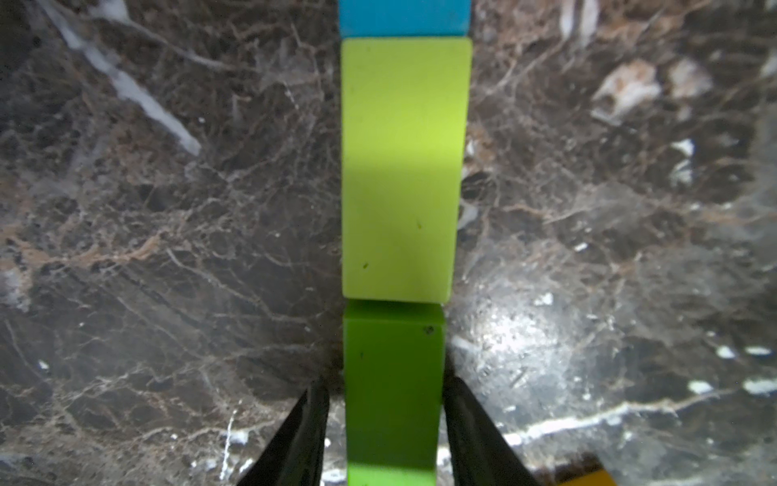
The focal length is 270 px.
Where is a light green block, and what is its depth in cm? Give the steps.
Pixel: (406, 78)
Endpoints: (342, 170), (460, 170)
Apparent size = 460 - 342 = 118 px
Physical size: about 2.9 cm
Distance = focal length * physical size / apparent size = 270 * 2.9 / 118 = 6.6 cm
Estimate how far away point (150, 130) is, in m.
0.084
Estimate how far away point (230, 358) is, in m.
0.100
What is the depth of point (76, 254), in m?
0.095
